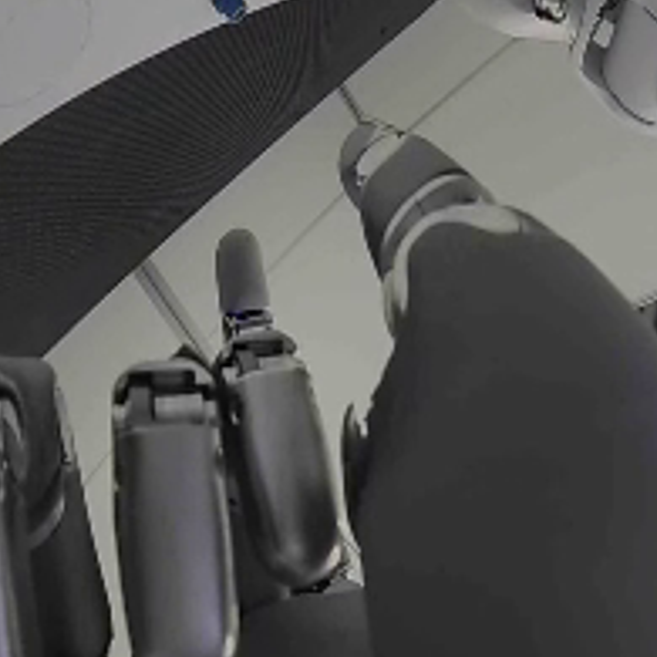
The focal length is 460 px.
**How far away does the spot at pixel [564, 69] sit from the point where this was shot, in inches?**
50in

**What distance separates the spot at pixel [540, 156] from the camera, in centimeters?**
142cm

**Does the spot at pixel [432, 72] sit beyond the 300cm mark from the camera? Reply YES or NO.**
NO

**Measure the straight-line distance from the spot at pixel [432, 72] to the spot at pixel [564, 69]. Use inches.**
18in

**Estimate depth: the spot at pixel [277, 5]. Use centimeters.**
40cm

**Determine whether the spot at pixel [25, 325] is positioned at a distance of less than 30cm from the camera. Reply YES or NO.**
NO

